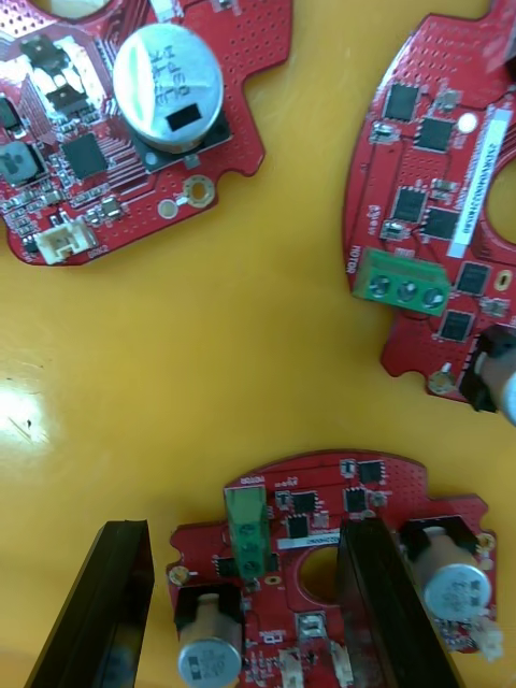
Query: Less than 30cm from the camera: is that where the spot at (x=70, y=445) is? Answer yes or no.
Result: yes
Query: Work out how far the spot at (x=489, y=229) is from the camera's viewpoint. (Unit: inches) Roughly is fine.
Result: 3in
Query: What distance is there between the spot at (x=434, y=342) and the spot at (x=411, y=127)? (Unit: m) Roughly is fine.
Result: 0.04m
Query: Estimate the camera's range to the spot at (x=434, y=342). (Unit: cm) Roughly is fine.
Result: 9cm
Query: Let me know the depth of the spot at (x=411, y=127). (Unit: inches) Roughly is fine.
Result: 3in
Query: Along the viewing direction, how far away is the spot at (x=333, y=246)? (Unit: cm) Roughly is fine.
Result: 9cm
